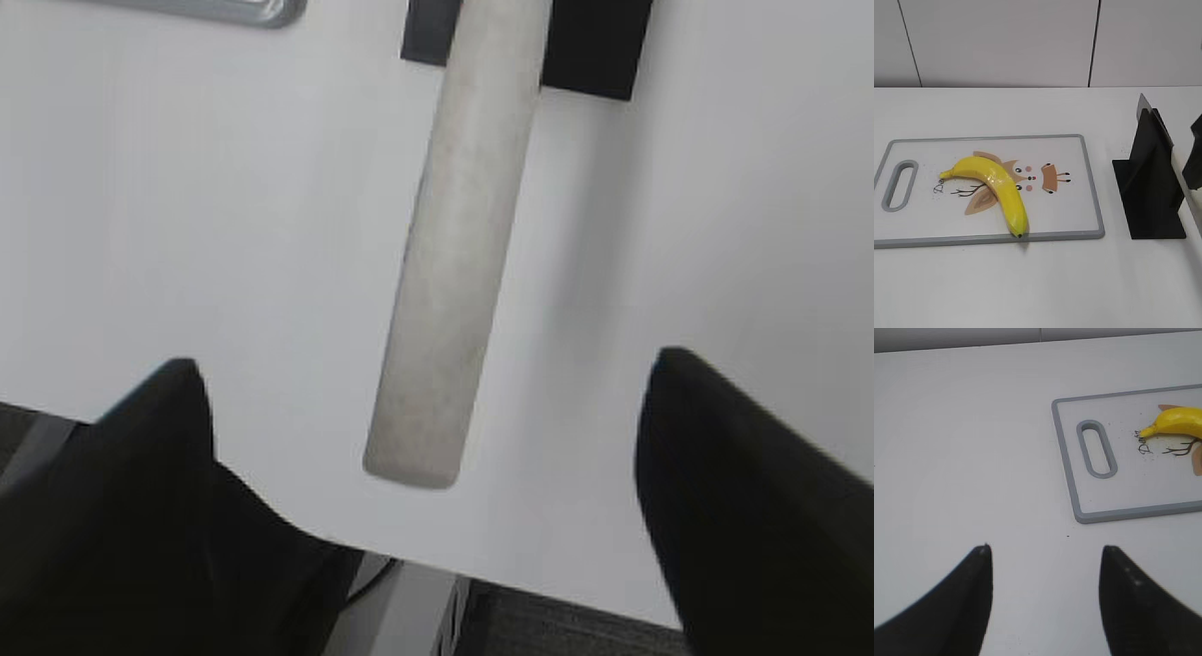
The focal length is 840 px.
Which horizontal and vertical shift centers the end effector on the handle at pixel [457, 260]? Answer in a sentence.
Shift it 0.6 centimetres to the right and 1.0 centimetres up.
Report the distance the handle at pixel [457, 260] lies ahead of the fingertips along the gripper's heading. Tell me briefly.
Around 3.3 centimetres forward.
